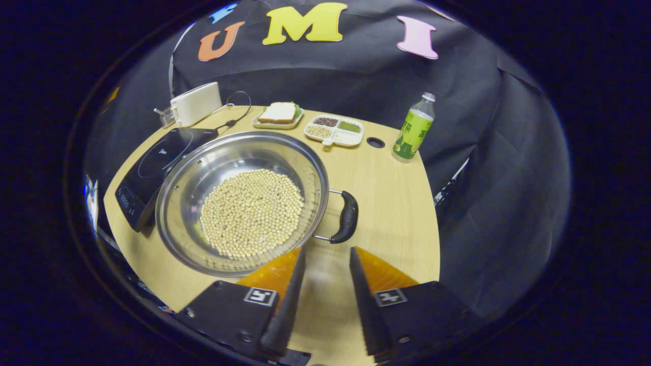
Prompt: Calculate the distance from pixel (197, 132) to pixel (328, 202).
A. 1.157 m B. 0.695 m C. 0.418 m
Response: C.

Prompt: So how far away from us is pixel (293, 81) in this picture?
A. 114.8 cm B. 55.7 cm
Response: B.

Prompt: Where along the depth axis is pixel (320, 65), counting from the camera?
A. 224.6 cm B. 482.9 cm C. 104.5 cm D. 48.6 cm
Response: D.

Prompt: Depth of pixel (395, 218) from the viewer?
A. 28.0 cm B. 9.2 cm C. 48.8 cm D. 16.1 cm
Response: A.

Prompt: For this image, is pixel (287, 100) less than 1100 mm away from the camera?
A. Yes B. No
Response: A.

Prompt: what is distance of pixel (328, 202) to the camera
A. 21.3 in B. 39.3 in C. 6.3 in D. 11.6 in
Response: D.

